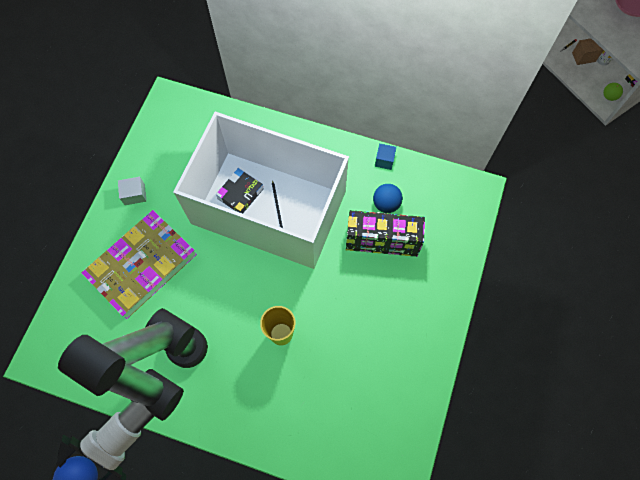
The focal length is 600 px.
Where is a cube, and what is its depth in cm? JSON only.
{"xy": [385, 156], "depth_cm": 136.1}
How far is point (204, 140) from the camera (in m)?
1.237
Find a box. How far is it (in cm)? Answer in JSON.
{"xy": [385, 233], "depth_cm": 123.7}
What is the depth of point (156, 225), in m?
1.316
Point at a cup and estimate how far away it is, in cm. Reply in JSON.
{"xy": [278, 324], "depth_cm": 126.3}
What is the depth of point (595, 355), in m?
1.988
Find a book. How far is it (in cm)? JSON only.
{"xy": [139, 264], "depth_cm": 128.4}
